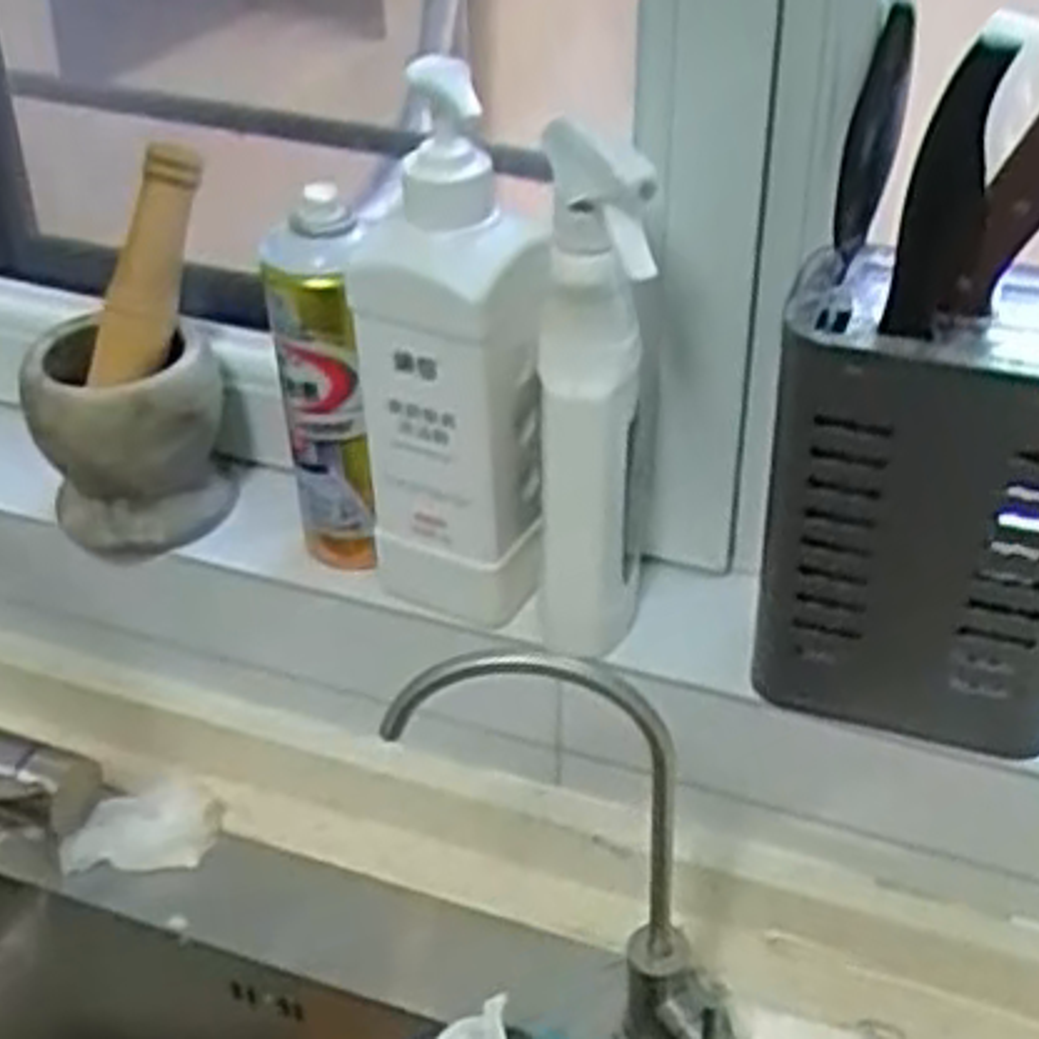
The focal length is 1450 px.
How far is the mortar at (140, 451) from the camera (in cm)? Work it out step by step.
Endpoints: (97, 311), (97, 556)
Physical span ~ 13.8 cm
Span in pixels = 556 - 311 = 245 px
Depth = focal length * physical span / span in pixels = 1450 * 13.8 / 245 = 81.7 cm
